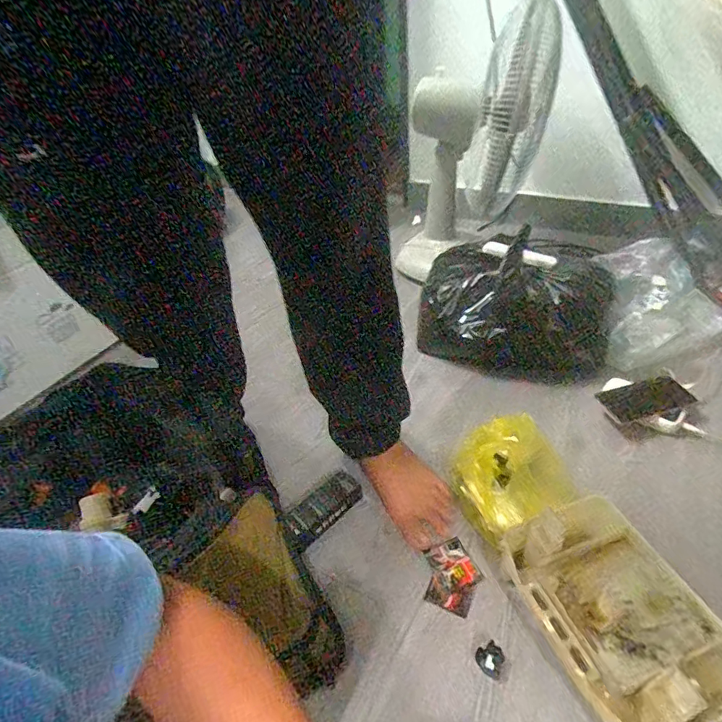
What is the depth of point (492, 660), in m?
0.535
